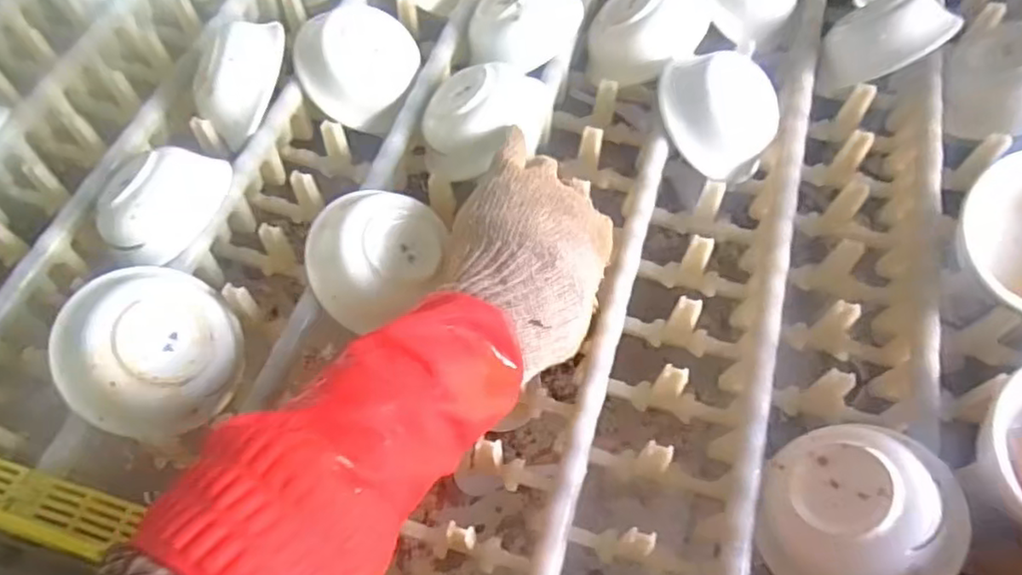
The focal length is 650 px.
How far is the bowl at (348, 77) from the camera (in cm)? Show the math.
Opposite edges: (296, 33), (407, 91)
Actual size ≈ 10.8 cm
Size in pixels = √((407 − 296)² + (91 − 33)²) = 125 px
Depth = focal length × actual size ÷ size in pixels = 650 × 10.8 ÷ 125 = 56.2 cm
